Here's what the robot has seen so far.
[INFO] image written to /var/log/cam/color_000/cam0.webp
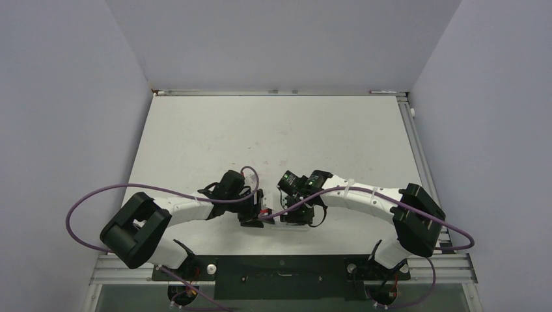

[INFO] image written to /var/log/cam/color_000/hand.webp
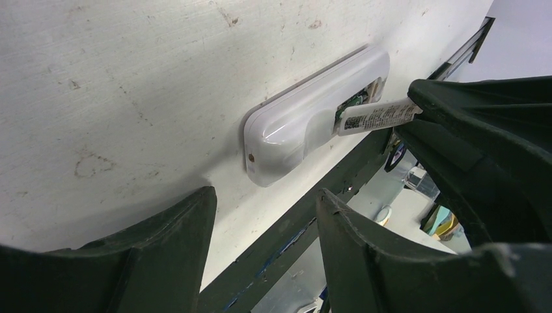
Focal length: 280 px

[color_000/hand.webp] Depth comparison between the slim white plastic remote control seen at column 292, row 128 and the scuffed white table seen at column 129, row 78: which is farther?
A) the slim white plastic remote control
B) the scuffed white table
A) the slim white plastic remote control
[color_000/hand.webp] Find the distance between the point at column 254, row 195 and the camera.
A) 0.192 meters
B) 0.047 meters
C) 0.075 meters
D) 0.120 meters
A) 0.192 meters
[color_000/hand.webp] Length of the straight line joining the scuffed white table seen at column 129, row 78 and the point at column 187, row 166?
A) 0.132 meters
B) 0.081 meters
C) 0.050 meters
C) 0.050 meters
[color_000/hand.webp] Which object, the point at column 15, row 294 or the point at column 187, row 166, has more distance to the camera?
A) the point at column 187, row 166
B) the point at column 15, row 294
A) the point at column 187, row 166
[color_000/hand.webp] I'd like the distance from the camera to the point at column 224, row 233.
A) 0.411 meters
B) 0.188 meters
B) 0.188 meters
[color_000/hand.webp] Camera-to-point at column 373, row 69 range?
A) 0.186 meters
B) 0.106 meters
A) 0.186 meters
